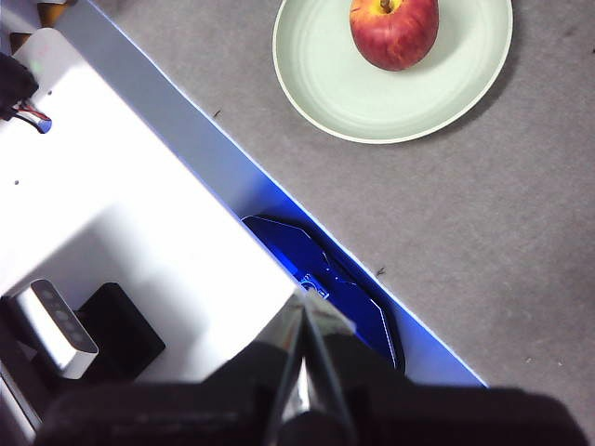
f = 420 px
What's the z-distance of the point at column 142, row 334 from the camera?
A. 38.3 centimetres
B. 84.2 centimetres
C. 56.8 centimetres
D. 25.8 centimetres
A
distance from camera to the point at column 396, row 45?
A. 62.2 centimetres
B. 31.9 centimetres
B
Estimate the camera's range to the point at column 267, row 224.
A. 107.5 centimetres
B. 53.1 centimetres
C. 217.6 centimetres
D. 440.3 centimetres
A
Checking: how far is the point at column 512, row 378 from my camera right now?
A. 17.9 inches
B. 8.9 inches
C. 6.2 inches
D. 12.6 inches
D
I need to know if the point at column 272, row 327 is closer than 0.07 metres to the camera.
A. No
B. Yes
A
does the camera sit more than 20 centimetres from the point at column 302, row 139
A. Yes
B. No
A
